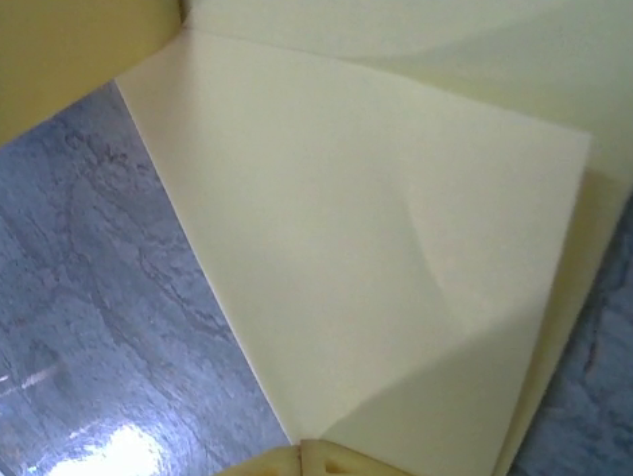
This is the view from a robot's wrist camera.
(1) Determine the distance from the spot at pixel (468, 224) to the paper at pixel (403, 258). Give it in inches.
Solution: The spot at pixel (468, 224) and the paper at pixel (403, 258) are 0.4 inches apart.
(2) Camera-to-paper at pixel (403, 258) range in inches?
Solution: The paper at pixel (403, 258) sits 2.7 inches from the camera.
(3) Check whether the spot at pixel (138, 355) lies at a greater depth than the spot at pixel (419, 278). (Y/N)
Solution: Y
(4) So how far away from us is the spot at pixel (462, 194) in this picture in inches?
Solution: Looking through the camera, the spot at pixel (462, 194) is about 2.5 inches away.
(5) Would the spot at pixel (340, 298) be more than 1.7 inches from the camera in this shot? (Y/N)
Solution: Y
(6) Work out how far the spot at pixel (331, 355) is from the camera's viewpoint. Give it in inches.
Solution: In this image, the depth of the spot at pixel (331, 355) is roughly 3.2 inches.
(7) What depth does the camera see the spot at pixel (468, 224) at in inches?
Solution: The distance from the camera to the spot at pixel (468, 224) is 2.5 inches.
